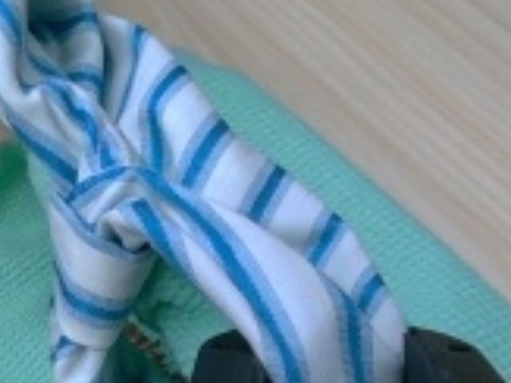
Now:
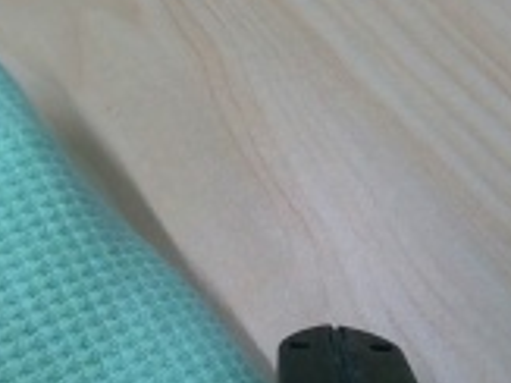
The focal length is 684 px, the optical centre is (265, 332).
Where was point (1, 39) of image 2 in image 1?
hidden
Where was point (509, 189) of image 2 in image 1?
[452, 174]
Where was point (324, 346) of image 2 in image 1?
on the gripper
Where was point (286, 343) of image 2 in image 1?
on the gripper
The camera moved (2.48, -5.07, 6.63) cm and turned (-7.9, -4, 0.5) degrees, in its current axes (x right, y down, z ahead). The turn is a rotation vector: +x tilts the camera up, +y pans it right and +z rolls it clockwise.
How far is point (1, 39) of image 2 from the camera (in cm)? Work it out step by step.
Same point in image 1: hidden, so can't triangulate
Depth by eye ≈ 16.9 cm
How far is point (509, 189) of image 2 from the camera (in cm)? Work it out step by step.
Same point in image 1: (452, 174)
Lens distortion: small
Corrected for the turn = (452, 174) rotated by (7.9, 4, -0.5) degrees = (512, 64)
Parallax in y = 64 − 189 = -125 px
Pixels from centre = 64 − 332 = -268 px
Depth = (focal length × move down − pixels from centre × move ahead) ÷ parallax = (684 × (-5.07) − (-268) × 6.63) ÷ (-125) = (-3467.88 − (-1776.84)) ÷ (-125) = -1691.04 ÷ (-125) = 13.5 cm
